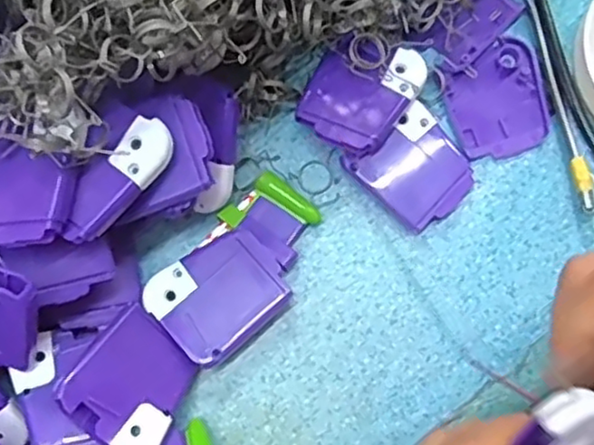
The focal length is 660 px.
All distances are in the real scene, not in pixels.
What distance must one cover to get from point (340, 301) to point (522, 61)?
6.33 inches

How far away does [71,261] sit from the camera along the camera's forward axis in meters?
0.297

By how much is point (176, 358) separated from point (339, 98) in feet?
0.498

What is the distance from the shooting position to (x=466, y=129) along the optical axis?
0.346 metres

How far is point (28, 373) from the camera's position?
30.4 cm

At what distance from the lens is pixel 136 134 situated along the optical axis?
0.924 ft

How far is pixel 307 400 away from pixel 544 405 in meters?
0.146

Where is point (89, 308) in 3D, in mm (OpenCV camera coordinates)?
(-101, 42, 320)

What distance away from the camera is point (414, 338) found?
1.084 feet

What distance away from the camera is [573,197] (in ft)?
1.107

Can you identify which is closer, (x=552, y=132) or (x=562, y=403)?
(x=562, y=403)

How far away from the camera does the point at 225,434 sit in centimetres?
32.2

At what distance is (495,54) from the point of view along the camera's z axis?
0.351 metres

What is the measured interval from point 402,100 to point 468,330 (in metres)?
0.120

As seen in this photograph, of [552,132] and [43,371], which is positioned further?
[552,132]

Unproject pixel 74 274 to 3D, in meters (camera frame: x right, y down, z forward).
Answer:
(-0.100, 0.023, 0.296)

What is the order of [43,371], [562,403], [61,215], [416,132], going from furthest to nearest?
[416,132]
[43,371]
[61,215]
[562,403]

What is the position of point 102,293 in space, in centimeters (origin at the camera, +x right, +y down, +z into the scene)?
(-9.5, 3.5, 32.3)

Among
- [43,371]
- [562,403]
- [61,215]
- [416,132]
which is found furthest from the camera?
[416,132]

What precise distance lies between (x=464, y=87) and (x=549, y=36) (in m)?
0.051

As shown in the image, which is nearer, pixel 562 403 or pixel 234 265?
pixel 562 403

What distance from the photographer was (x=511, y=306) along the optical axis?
33.2cm

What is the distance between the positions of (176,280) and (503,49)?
0.211 m
